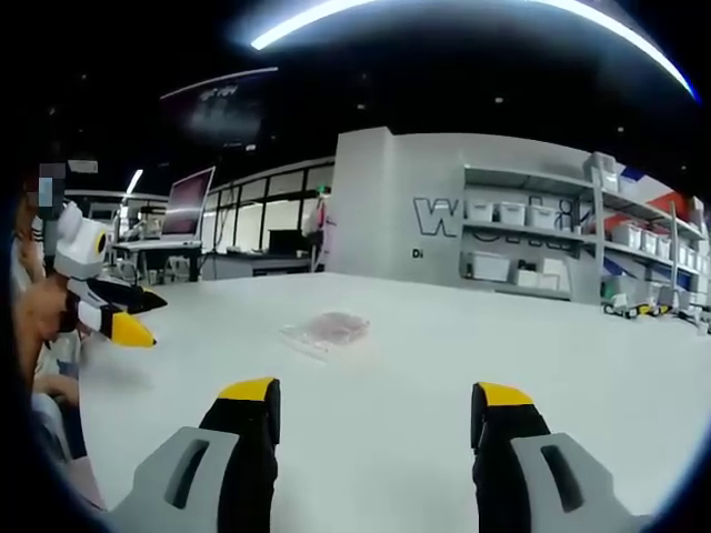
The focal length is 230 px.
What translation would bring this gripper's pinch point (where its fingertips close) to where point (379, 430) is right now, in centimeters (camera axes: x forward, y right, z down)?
(2.2, -0.5, 5.9)

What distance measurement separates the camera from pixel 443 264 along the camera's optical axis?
2.093 metres

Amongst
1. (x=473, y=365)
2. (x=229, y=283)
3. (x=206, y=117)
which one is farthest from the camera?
(x=206, y=117)

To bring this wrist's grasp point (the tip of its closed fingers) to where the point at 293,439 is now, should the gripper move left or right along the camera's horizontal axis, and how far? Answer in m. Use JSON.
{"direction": "left", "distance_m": 0.065}

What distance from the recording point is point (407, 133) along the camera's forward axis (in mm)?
2765

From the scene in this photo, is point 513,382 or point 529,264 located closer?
point 513,382

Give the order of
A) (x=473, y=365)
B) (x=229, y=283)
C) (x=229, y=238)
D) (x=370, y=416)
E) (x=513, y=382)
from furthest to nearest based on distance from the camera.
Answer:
(x=229, y=238) > (x=229, y=283) > (x=473, y=365) > (x=513, y=382) > (x=370, y=416)

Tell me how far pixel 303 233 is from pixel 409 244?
1.353m

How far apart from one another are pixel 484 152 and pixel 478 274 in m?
1.607

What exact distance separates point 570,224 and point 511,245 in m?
0.939

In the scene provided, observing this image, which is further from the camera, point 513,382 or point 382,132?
point 382,132

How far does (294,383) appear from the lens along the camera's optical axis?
7.99 inches

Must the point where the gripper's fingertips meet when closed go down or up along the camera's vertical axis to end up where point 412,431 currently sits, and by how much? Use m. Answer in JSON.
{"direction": "down", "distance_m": 0.062}

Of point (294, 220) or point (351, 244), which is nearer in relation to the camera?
point (351, 244)

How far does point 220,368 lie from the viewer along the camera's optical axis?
0.655 feet

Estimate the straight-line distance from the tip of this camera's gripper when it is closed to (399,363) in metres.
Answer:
0.155

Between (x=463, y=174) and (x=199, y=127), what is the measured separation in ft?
12.125

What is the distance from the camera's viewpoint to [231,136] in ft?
9.082

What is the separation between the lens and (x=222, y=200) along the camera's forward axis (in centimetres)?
453.7

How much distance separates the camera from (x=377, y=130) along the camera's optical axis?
2738 millimetres

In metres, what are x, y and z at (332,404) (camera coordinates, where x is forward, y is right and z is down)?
(0.178, -0.033, 0.109)

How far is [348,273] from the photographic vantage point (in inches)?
119.02

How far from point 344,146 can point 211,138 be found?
2.265m

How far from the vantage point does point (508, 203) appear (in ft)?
6.574

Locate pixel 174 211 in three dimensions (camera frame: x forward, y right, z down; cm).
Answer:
(63.3, -73.9, -24.8)

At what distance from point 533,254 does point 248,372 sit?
2.991 meters

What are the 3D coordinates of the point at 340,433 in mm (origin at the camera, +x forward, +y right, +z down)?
(143, -22, 114)
